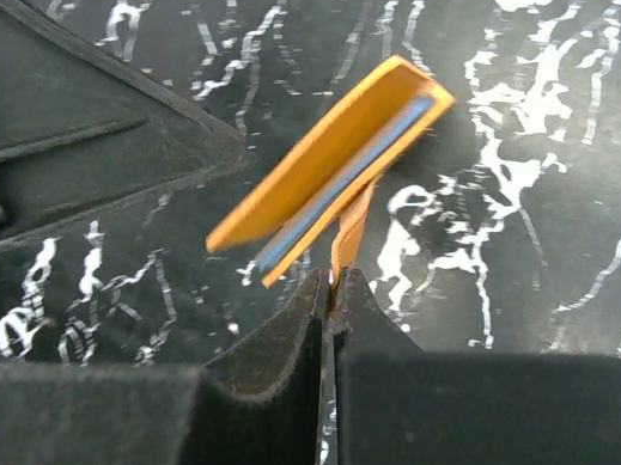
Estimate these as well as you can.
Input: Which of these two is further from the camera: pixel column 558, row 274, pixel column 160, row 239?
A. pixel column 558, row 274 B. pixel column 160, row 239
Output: B.
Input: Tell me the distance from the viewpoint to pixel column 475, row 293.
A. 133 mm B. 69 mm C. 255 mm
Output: C.
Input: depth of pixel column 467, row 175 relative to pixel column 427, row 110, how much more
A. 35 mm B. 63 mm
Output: B.
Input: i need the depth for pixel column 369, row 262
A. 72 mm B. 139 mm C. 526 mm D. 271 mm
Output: D.
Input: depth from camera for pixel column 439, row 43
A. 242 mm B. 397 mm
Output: A.
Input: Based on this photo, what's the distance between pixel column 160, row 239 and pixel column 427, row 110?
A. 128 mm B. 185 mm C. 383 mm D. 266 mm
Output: B.
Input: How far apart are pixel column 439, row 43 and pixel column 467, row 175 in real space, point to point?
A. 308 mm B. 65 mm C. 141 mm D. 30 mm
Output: B.
